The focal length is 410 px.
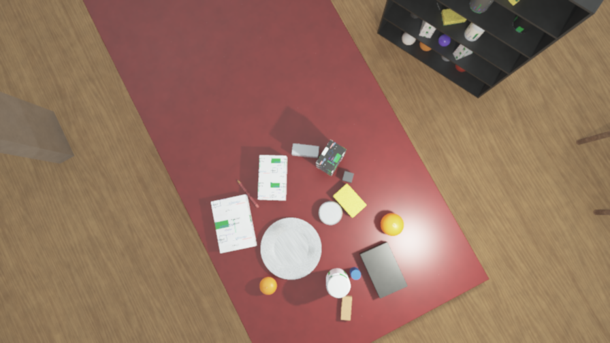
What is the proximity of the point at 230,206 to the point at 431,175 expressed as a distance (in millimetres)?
1211

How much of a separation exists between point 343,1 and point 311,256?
1549mm

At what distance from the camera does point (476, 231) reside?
220.1 cm

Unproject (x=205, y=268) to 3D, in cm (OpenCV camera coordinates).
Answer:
(-53.7, 52.6, 224.5)

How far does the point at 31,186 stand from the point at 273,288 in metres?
1.709

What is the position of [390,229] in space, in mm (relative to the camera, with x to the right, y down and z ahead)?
(296, 202, 1434)

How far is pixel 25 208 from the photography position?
7.617 feet

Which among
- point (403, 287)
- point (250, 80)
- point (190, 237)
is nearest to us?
point (403, 287)

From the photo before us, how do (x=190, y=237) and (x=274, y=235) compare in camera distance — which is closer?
(x=274, y=235)

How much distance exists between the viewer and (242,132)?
156.2 cm

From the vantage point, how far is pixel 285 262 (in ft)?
4.938

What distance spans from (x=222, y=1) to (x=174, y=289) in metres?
1.495

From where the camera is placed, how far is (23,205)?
91.48 inches

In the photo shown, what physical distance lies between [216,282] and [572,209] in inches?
76.18

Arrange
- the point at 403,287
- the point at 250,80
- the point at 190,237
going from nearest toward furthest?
the point at 403,287, the point at 250,80, the point at 190,237

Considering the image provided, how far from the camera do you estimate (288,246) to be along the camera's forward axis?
1.510 metres

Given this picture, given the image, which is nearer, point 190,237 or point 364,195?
point 364,195

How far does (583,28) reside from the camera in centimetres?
227.9

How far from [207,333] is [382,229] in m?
1.281

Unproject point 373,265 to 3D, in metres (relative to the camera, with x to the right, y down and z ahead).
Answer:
(0.240, 0.328, 1.451)

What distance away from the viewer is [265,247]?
1504 mm

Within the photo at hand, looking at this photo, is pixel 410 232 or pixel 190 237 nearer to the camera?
pixel 410 232

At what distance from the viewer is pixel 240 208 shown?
4.929 feet
